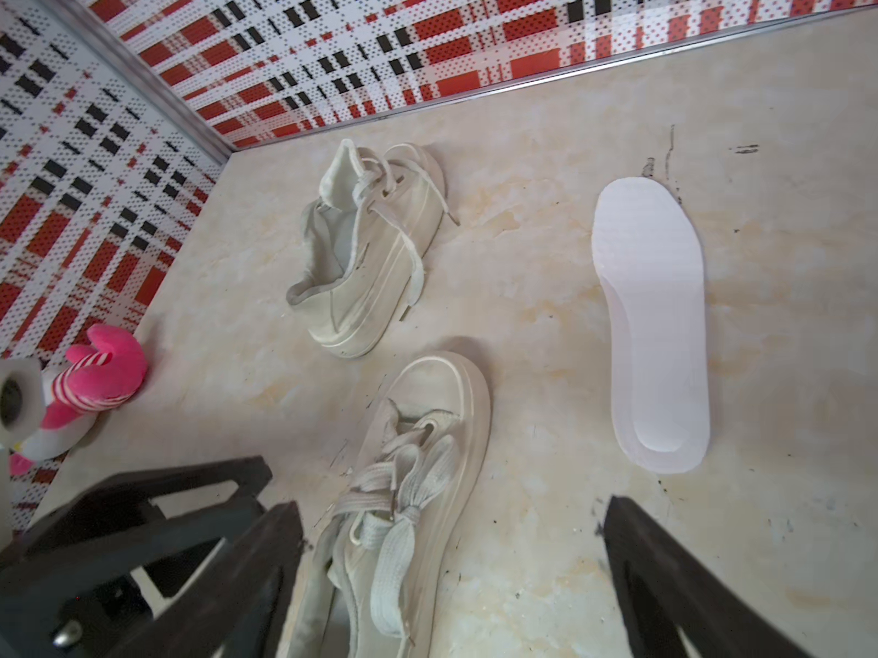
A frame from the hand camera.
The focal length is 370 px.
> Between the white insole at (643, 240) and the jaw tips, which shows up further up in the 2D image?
In the 2D image, the white insole at (643, 240) appears further up.
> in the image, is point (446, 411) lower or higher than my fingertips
Point (446, 411) is higher in the image.
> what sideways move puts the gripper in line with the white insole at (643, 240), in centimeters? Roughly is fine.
About 17 cm to the right.
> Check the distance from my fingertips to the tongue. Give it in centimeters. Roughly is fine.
Looks like 32 cm.
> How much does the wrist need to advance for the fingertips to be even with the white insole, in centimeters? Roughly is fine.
Approximately 26 cm.
